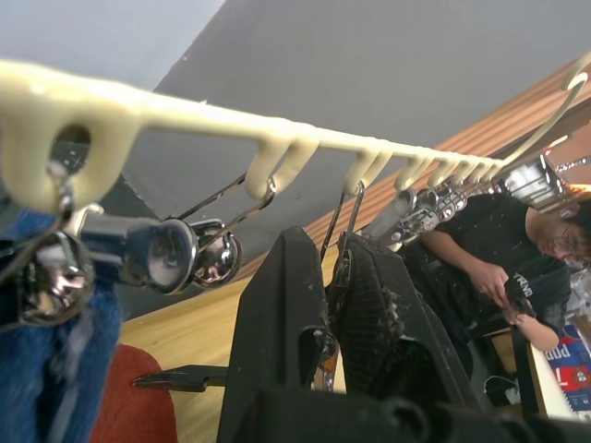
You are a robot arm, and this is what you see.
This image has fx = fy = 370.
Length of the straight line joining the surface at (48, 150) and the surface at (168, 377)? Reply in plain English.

From the surface at (48, 150) to the surface at (168, 377) it is 10.9 inches.

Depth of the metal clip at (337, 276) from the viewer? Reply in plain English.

The distance between the lens and the metal clip at (337, 276) is 3.4 inches.

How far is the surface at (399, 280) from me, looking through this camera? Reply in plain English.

The surface at (399, 280) sits 2.9 inches from the camera.

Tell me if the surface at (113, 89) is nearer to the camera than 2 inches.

no

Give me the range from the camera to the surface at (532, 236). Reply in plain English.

The range from the camera to the surface at (532, 236) is 40.2 inches.

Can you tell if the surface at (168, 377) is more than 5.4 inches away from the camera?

yes

